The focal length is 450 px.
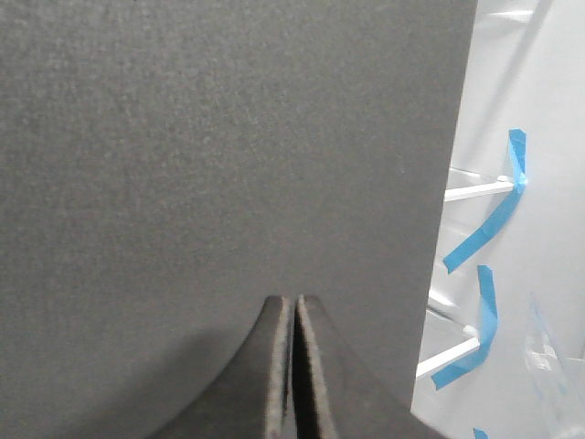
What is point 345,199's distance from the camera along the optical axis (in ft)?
0.698

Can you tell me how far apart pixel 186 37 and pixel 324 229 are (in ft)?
0.342

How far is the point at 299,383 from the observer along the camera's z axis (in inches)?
3.74

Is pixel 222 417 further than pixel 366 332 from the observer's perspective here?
No

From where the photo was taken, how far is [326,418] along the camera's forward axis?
0.068 metres

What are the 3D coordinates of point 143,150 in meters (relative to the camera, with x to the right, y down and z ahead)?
(-0.047, -0.015, 0.143)

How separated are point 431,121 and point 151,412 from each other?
0.190 metres

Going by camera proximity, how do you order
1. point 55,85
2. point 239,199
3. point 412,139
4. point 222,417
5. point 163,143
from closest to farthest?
1. point 222,417
2. point 55,85
3. point 163,143
4. point 239,199
5. point 412,139

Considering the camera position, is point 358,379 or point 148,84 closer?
point 358,379

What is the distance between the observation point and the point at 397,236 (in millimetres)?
252

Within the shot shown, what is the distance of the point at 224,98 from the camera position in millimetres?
157

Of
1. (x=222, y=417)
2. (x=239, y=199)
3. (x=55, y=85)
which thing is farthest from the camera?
(x=239, y=199)

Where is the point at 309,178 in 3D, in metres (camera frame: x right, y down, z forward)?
(0.007, -0.009, 0.194)

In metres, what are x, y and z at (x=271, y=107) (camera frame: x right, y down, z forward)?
(-0.008, -0.035, 0.171)

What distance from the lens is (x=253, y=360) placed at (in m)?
0.085

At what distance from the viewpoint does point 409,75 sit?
217 millimetres

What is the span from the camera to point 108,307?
15.0 cm

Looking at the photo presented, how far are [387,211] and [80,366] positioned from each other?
157 millimetres

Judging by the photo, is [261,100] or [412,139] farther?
[412,139]

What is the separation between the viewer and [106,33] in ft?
0.419

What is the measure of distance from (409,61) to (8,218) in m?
0.175

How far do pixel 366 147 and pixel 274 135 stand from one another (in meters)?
0.057

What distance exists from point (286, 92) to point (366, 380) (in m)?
0.120
